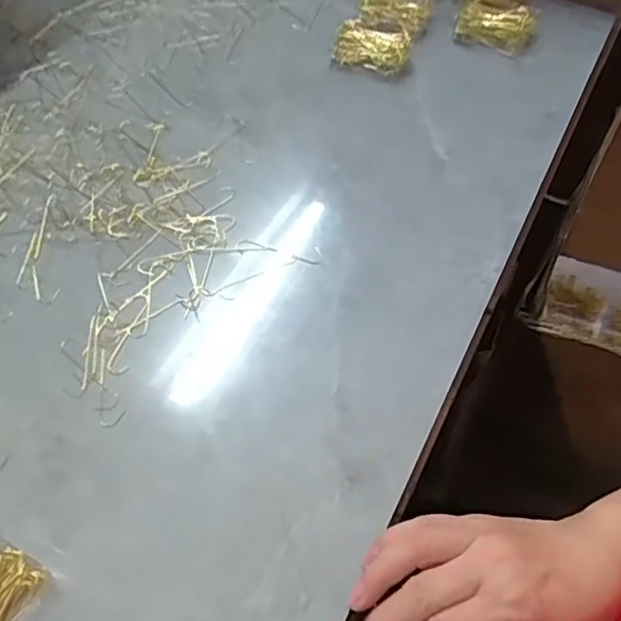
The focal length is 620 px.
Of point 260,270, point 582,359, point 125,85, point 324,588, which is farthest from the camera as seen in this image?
point 125,85

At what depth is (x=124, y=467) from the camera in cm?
36.5

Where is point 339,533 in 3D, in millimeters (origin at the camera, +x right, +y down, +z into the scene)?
(17, 123, 334)

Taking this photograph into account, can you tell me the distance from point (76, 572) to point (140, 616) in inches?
1.71

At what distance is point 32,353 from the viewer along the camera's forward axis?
41.8cm

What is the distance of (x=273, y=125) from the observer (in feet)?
1.79

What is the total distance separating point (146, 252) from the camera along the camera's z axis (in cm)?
46.3

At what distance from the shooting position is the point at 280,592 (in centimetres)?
32.0

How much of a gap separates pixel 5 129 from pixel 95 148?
0.08m

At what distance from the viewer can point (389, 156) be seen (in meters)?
0.51

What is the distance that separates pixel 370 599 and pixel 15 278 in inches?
12.93

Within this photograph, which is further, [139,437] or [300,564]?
[139,437]

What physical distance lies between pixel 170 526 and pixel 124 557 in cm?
2.8

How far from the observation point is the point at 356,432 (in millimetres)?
376

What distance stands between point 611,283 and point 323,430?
628 millimetres

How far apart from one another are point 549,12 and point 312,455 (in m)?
0.51

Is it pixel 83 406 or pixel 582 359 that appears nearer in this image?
pixel 83 406

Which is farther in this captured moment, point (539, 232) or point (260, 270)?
point (539, 232)

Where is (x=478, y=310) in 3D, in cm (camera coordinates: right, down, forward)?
(11.8, 0.0, 42.6)

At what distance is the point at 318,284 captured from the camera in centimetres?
44.5

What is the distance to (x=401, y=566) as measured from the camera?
1.007 feet

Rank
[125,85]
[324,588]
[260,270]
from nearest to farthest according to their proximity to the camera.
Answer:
[324,588]
[260,270]
[125,85]

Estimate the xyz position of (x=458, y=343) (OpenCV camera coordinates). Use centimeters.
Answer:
(10.1, 2.3, 41.5)
